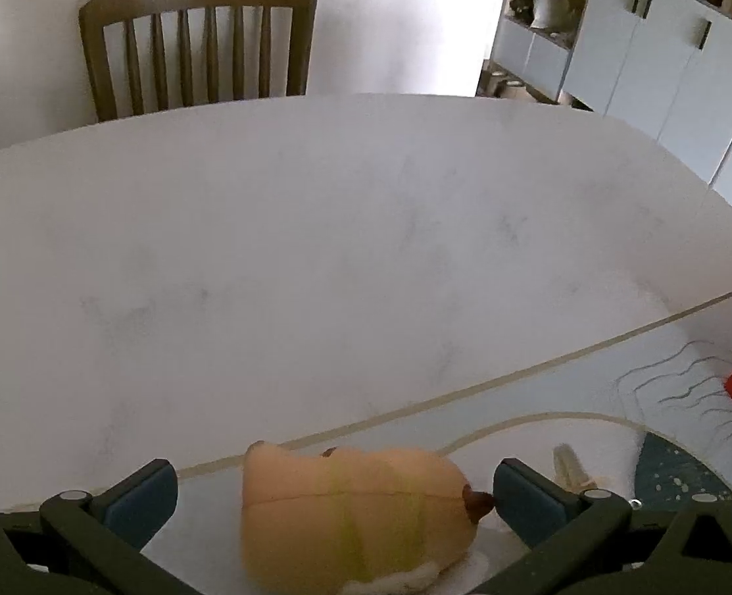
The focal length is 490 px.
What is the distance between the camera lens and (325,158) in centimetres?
32.6

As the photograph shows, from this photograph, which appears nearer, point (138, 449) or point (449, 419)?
point (138, 449)

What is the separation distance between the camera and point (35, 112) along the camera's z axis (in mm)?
806

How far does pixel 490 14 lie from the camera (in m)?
1.075

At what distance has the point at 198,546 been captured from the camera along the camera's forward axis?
0.147 metres

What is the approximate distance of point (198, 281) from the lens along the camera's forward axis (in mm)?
234

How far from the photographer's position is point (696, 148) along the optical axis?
1.674 meters

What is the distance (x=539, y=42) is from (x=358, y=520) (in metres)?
2.844

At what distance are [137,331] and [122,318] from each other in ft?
0.039

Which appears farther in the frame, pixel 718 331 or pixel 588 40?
pixel 588 40

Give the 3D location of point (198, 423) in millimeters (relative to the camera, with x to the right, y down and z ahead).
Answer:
(-66, 49, 181)

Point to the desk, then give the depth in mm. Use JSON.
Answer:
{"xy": [209, 275], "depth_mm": 238}

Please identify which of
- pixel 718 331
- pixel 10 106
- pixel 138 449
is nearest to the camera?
pixel 138 449

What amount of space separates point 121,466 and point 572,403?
0.649ft

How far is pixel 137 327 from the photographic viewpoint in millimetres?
209

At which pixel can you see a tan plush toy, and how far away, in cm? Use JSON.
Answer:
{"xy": [355, 519], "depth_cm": 12.1}

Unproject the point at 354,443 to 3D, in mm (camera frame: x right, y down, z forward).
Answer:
(-4, 57, 186)

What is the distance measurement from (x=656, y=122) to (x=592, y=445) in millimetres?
2210

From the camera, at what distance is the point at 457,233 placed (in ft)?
0.947
